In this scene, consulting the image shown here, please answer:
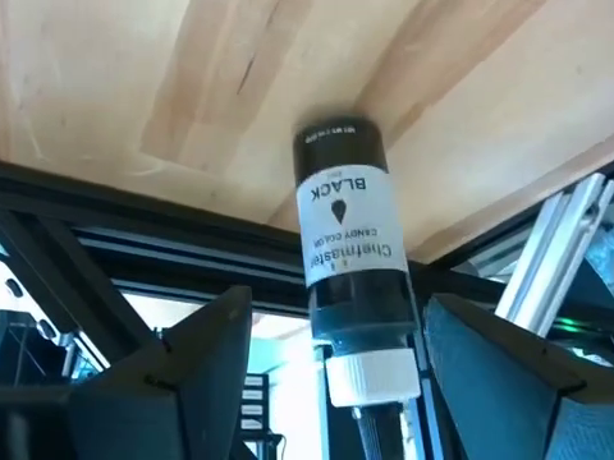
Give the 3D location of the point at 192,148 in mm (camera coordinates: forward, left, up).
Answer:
(169, 47, 33)

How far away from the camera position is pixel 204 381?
0.07m

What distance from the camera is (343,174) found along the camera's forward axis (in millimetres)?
153

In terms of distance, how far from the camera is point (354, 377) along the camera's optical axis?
0.13 meters

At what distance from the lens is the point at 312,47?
0.13 meters

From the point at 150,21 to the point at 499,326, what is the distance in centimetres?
12.2

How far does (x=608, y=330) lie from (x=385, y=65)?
356mm

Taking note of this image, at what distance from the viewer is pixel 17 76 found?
0.427 ft

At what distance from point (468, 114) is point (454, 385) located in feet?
0.38

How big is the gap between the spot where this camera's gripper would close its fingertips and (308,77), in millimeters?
81

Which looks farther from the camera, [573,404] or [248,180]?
[248,180]

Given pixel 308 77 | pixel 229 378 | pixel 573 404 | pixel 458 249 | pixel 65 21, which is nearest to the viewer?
pixel 573 404

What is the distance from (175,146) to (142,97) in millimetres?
26

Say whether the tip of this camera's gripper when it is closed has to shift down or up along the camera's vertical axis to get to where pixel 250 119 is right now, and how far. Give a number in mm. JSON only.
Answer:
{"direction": "up", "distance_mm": 63}

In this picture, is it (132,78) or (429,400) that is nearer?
(132,78)

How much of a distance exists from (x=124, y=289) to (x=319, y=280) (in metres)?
0.14

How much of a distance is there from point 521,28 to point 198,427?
14.8 centimetres

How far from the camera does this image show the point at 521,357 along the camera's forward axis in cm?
7.0

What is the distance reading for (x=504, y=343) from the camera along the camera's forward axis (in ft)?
0.25

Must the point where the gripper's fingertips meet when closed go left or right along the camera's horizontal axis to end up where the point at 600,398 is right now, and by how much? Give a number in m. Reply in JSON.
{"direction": "right", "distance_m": 0.031}

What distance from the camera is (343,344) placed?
0.453ft

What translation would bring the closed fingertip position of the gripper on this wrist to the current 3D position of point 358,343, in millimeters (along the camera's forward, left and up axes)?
(27, -8, -17)

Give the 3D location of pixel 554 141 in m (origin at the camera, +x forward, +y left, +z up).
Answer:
(0.187, -0.112, 0.040)

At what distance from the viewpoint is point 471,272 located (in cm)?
29.8

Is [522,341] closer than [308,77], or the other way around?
[522,341]

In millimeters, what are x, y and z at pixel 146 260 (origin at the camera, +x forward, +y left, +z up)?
(223, 87, -16)

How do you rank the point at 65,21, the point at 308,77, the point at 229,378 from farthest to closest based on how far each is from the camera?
the point at 308,77
the point at 65,21
the point at 229,378
